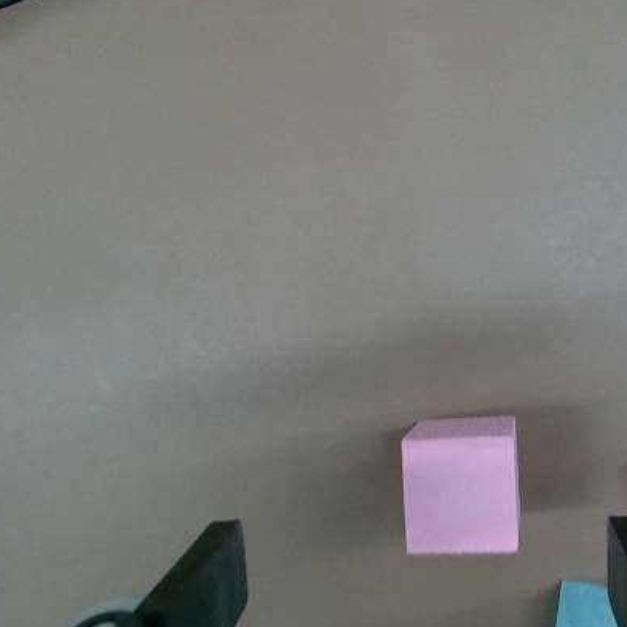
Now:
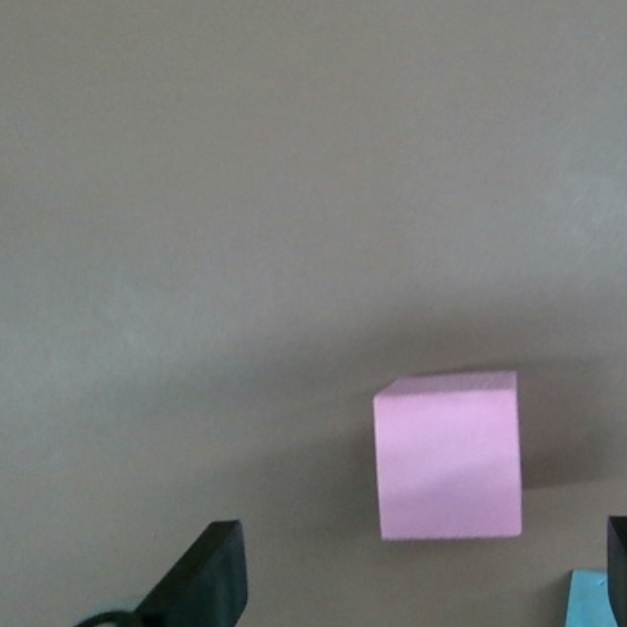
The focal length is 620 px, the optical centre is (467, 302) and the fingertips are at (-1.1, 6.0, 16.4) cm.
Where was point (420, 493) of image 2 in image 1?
[438, 517]
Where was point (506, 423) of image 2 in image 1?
[507, 459]
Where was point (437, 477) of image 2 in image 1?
[452, 504]
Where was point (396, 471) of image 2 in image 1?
[419, 500]
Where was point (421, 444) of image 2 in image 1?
[440, 478]
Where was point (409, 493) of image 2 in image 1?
[429, 517]
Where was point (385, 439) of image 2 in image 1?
[410, 474]
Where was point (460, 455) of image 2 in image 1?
[470, 487]
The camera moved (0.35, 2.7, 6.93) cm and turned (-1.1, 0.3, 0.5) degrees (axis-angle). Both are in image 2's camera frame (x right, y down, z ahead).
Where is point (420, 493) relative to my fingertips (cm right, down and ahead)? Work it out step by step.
In image 1: (438, 517)
Lens distortion: small
With the camera's turn undone = (438, 517) rotated by (1.1, -0.3, -0.5) degrees = (437, 504)
Shift in x = 437 - 420 = 17 px
Pixels from centre = 437 - 467 = -30 px
Depth = (focal length · move right - pixels from centre · move ahead) / shift = (620 · 0.35 - (-30) · 6.93) / 17 = (217 - (-207.9)) / 17 = 424.9 / 17 = 25.0 cm
Right of the camera = (x - centre x) · depth / focal length = (420 - 467) · 25.0 / 620 = -1.9 cm
Down from the camera = (y - centre y) · depth / focal length = (493 - 302) · 25.0 / 620 = 7.7 cm
From the fingertips = (right, down, depth) - fingertips = (-1.9, 7.7, 25.0) - (-1.1, 6.0, 16.4) = (-0.8, 1.7, 8.6) cm
If I closed now, would that point be between the fingertips? no
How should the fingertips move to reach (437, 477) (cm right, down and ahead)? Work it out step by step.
In image 1: (452, 504)
Lens distortion: small, but there's too little parallax to triangulate reliably
Depth by eye ≈ 25.7 cm
Right of the camera = (x - centre x) · depth / focal length = (437 - 467) · 25.7 / 620 = -1.2 cm
Down from the camera = (y - centre y) · depth / focal length = (477 - 302) · 25.7 / 620 = 7.3 cm
From the fingertips = (right, down, depth) - fingertips = (-1.2, 7.3, 25.7) - (-1.1, 6.0, 16.4) = (-0.1, 1.3, 9.3) cm
If I closed now, would that point be between the fingertips? no
